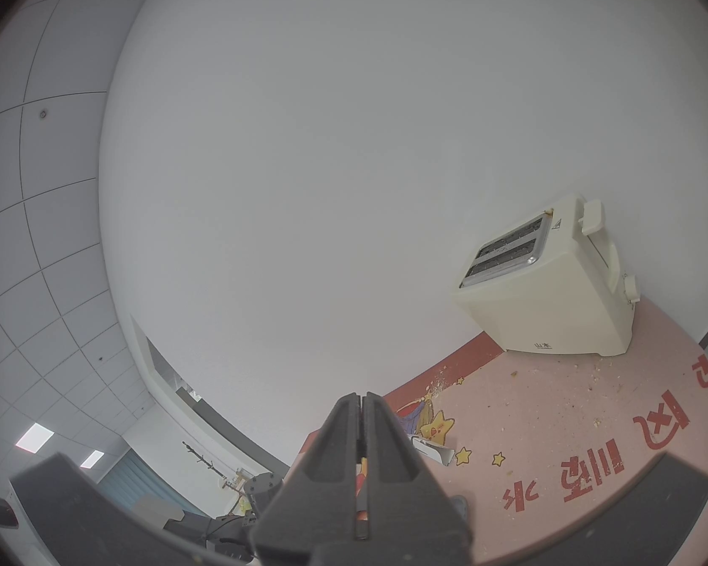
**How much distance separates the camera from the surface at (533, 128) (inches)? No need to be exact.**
~10in

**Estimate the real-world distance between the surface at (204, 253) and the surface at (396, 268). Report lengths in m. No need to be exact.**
~0.61m

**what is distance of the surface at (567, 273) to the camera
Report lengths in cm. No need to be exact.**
~15cm

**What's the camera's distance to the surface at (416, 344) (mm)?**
~496mm

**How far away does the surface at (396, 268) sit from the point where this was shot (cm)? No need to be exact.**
~44cm

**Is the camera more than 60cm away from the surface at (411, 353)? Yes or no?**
No

